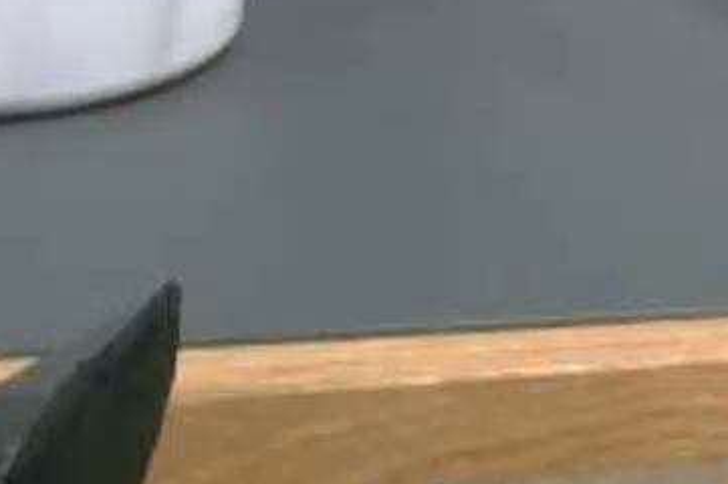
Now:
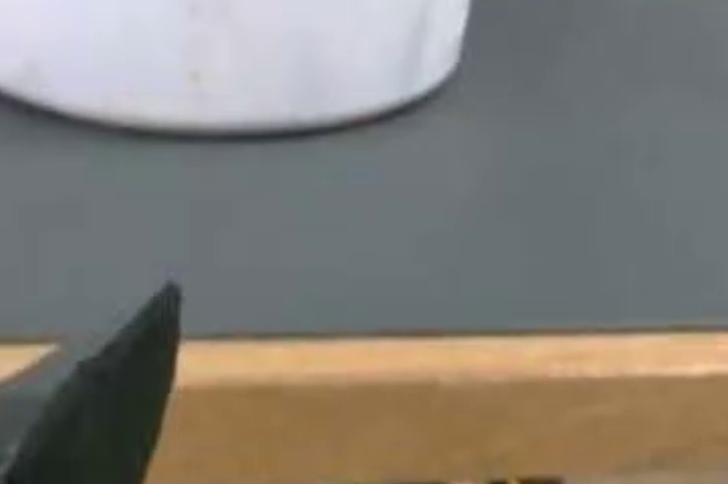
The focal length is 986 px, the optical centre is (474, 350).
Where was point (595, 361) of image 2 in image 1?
[327, 371]
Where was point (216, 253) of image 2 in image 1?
out of view
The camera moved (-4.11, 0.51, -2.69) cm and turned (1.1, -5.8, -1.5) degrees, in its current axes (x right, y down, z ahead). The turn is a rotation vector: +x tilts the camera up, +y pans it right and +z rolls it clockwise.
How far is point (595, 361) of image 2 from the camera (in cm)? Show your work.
In image 1: (327, 371)
Lens distortion: small
With the camera's turn undone = (327, 371) rotated by (-1.1, 5.8, 1.5) degrees = (427, 387)
Disparity in x = 427 − 595 = -168 px
Pixels from centre = 427 − 474 = -47 px
Depth = (focal length × move right − pixels from centre × move ahead) ÷ disparity = (986 × (-4.11) − (-47) × (-2.69)) ÷ (-168) = (-4052.46 − 126.43) ÷ (-168) = -4178.89 ÷ (-168) = 24.9 cm
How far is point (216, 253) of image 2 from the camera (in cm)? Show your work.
In image 1: out of view, so can't triangulate
Estimated depth ≈ 26.1 cm
